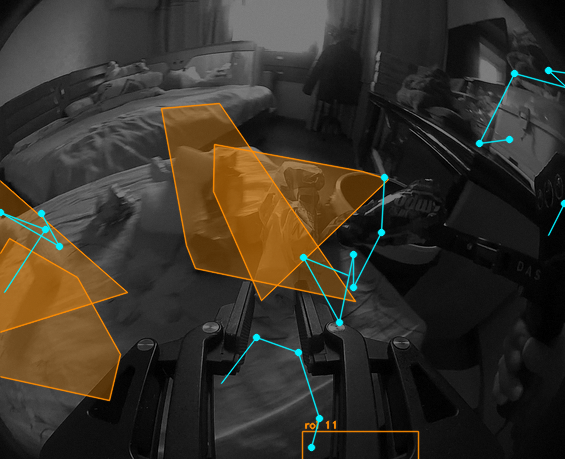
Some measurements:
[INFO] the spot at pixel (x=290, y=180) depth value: 6.3 inches
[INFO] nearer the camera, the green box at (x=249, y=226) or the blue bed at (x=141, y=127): The green box
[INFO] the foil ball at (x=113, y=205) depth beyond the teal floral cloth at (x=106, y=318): 3.7 inches
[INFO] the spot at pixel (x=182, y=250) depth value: 9.5 inches
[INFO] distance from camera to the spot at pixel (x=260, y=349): 6.6 inches
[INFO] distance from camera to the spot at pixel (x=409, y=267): 9.6 inches
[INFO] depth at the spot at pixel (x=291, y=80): 84.8 inches
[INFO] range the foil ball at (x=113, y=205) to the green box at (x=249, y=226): 8.4 inches
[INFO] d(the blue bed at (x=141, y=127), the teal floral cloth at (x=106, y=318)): 25.5 inches
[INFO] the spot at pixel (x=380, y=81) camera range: 44.3 inches
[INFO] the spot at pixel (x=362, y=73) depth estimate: 59.5 inches
